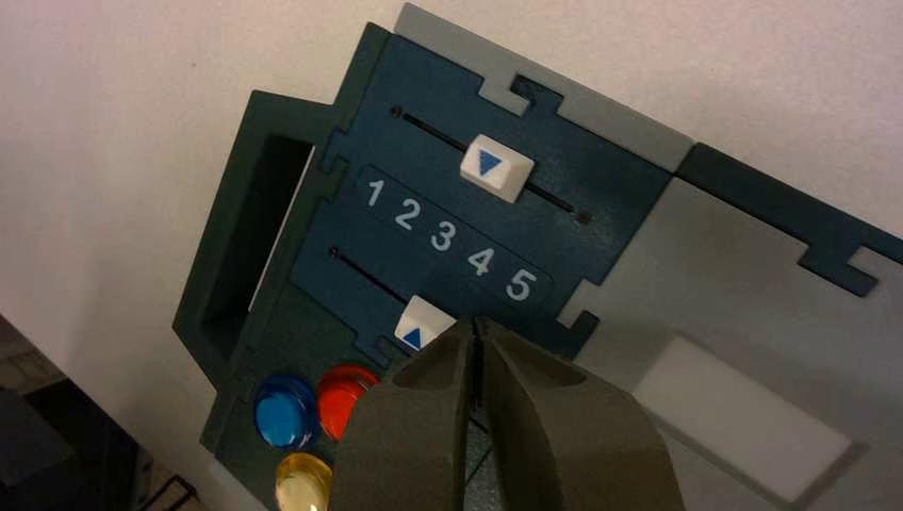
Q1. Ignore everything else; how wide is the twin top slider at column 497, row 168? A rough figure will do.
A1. 14 mm.

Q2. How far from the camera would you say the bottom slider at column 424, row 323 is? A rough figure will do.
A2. 152 mm.

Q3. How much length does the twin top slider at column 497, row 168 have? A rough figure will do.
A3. 19 mm.

